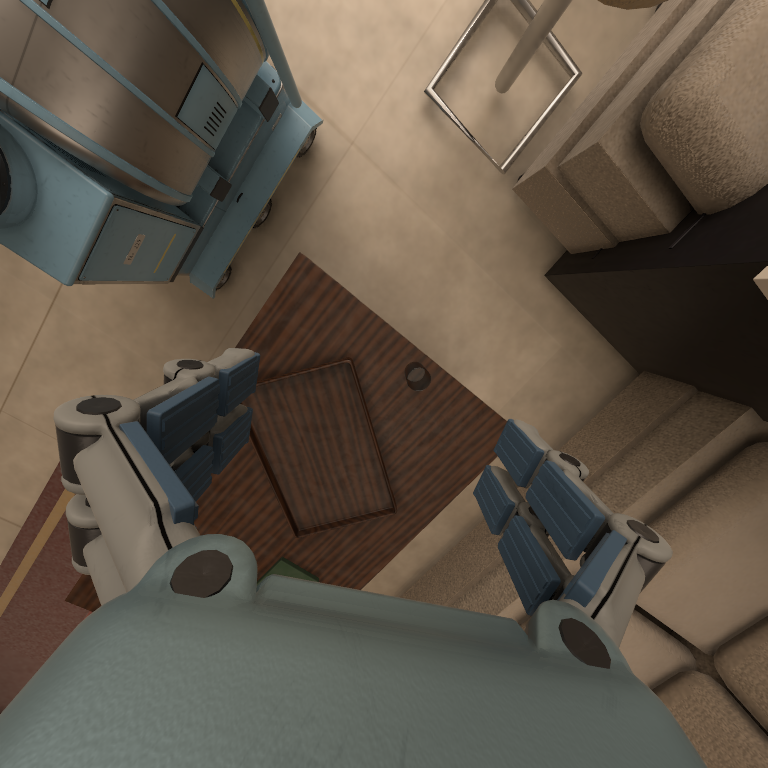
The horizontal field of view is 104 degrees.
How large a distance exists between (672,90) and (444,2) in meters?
0.833

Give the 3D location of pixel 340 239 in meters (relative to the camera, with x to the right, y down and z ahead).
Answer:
(-0.173, -0.574, 1.176)

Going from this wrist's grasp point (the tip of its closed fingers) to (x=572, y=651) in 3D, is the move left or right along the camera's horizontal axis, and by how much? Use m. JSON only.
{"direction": "right", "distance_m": 0.034}

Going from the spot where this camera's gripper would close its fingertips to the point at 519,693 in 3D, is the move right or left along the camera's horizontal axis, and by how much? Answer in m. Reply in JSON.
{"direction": "right", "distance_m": 0.021}

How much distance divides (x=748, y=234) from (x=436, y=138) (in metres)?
0.944

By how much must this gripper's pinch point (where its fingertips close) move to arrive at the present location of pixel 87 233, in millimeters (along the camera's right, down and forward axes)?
(-600, -329, 456)

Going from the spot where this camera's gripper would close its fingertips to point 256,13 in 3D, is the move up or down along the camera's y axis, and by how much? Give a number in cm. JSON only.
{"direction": "up", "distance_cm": 69.8}

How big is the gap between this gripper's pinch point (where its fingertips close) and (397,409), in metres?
0.817

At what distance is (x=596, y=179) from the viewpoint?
826mm

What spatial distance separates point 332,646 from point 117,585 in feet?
0.204

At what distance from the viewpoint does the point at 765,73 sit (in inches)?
23.15

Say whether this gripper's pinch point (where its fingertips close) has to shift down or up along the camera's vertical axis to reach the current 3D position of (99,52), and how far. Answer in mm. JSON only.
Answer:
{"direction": "up", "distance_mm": 569}

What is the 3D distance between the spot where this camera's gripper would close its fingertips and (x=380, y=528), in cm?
109.2

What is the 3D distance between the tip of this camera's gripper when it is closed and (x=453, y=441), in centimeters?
91.0

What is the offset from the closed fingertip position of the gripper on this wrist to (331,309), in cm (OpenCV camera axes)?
(-14.8, -23.7, 70.6)

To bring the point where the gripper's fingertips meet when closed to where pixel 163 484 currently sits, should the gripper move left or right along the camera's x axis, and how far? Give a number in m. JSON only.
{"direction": "left", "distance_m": 0.039}

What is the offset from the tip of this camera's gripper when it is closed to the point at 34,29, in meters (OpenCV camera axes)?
(-0.531, -0.565, 0.306)

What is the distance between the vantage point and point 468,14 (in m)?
0.984

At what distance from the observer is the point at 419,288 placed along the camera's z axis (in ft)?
4.098

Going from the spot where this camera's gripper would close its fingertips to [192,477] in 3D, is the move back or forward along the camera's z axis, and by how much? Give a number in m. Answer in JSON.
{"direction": "back", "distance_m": 0.048}
